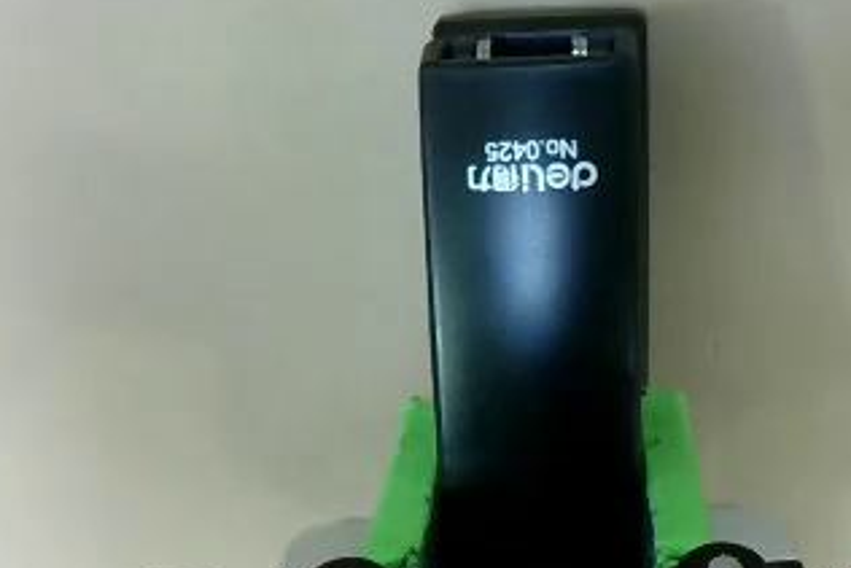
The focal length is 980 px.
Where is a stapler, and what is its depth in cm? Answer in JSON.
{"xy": [534, 335], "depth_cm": 12.3}
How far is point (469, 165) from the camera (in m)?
0.118
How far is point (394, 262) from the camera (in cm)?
17.4
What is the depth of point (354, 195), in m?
0.171
